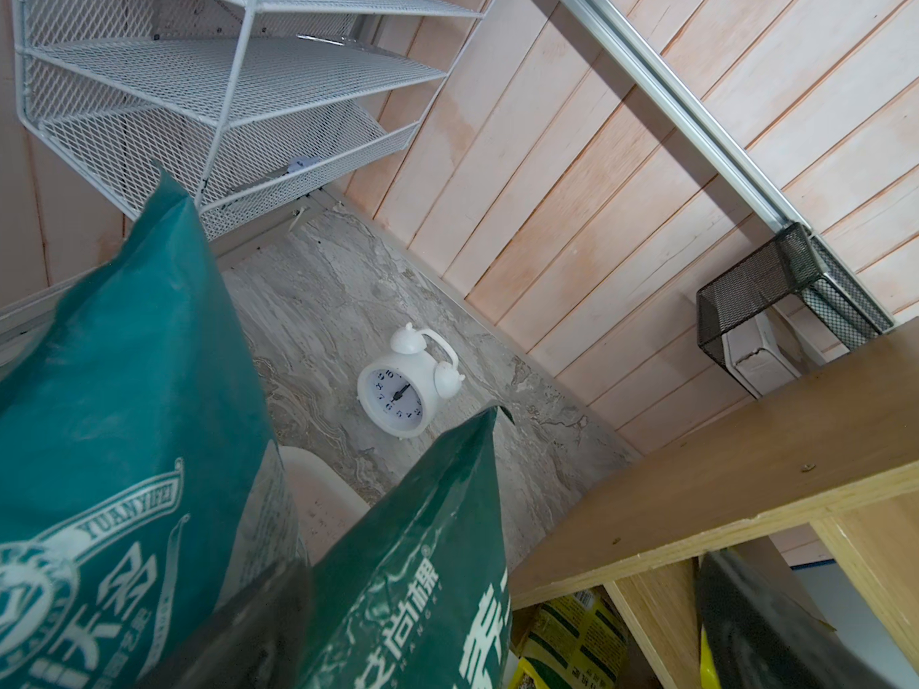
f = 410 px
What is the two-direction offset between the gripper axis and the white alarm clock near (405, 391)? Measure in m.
0.102 metres left / 0.153 metres down.
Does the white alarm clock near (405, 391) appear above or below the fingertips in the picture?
Above.
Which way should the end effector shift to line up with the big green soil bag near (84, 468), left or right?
Left.
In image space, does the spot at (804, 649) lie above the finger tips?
No.
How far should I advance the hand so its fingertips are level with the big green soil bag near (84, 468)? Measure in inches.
0.7 inches.
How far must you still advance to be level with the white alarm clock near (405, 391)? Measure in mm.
289 millimetres.
